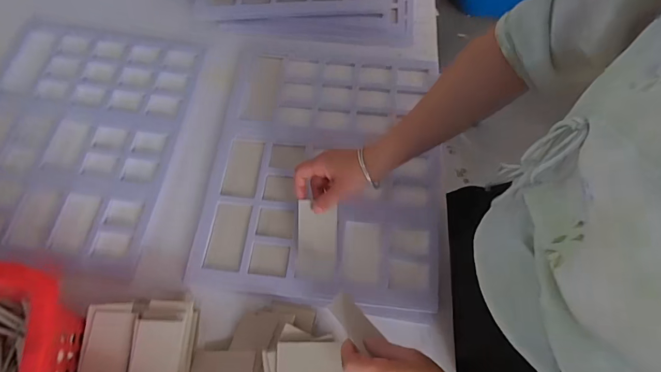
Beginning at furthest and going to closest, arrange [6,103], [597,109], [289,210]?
[6,103]
[289,210]
[597,109]

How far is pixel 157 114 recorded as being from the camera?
657mm

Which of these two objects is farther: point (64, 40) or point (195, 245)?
point (64, 40)

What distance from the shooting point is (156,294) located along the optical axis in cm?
55.1

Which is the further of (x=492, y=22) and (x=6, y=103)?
(x=492, y=22)

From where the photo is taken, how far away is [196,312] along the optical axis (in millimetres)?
528

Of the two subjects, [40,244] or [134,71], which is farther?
[134,71]

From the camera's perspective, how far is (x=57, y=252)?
1.844 feet

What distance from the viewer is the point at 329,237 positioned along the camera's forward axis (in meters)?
0.560

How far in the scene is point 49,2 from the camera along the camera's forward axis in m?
0.791

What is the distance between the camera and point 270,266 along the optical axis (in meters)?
0.546

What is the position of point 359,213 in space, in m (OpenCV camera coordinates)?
(0.042, 0.040, 0.572)

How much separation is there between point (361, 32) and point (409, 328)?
20.15 inches

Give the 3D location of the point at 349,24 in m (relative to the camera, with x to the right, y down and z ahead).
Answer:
(0.034, -0.294, 0.710)

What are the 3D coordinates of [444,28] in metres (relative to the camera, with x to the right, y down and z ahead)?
(0.500, -0.688, 1.702)

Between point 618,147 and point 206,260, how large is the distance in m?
0.483

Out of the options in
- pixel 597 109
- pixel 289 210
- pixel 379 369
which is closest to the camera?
pixel 597 109

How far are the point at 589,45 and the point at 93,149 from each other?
2.216 feet

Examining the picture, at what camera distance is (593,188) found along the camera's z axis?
0.869ft

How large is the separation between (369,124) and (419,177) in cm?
12.2

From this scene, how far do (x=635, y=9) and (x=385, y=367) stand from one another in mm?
374

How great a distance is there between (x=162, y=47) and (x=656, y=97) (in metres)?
0.723

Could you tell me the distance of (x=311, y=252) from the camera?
1.809 ft
